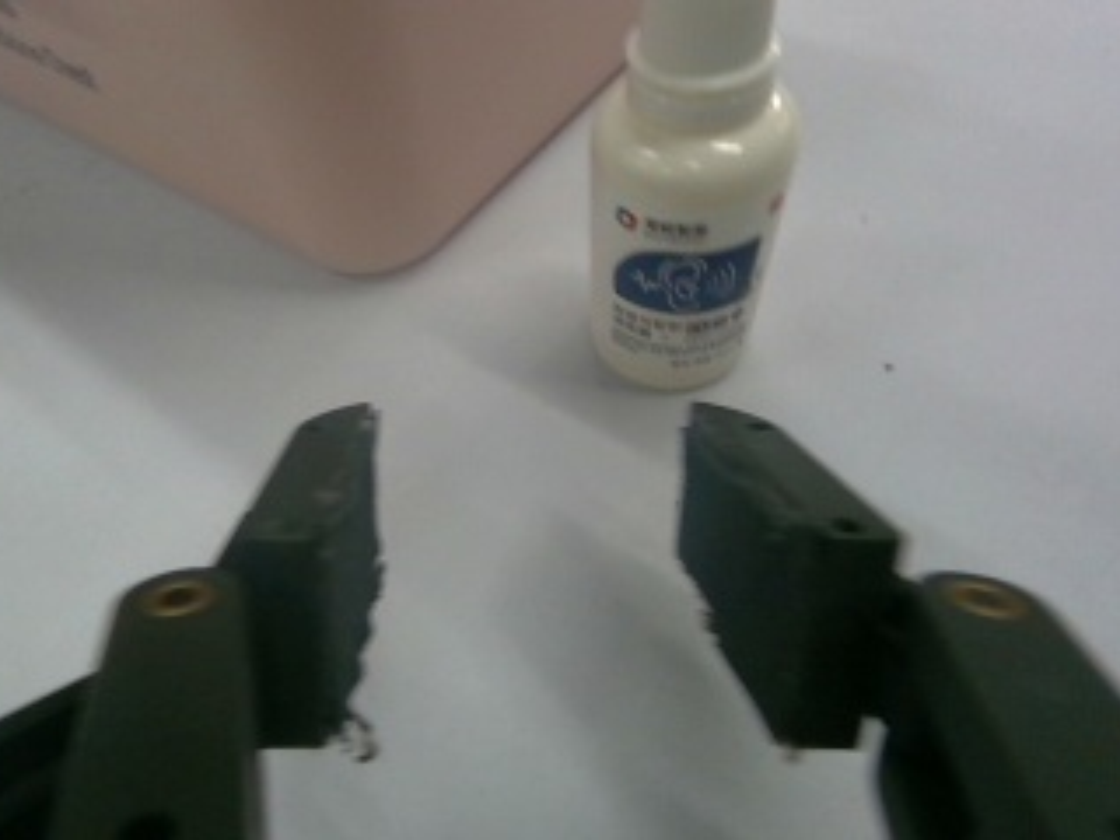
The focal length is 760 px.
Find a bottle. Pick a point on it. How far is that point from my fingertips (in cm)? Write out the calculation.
Where the fingertips would meet: at (524, 463), depth ≈ 11.2 cm
Bottle: at (691, 225), depth ≈ 11.1 cm
Ahead = object depth - fingertip depth = 11.1 - 11.2 = -0.1 cm
Right of the fingertips ≈ 2.4 cm
Down from the fingertips ≈ -3.5 cm
Distance = sqrt(ahead^2 + right^2 + down^2) = sqrt((-0.1)^2 + 2.4^2 + (-3.5)^2) = 4.2 cm
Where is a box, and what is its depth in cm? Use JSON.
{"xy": [302, 120], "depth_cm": 13.6}
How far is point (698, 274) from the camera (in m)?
0.119
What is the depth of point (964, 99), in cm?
18.2
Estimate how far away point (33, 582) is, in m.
0.144
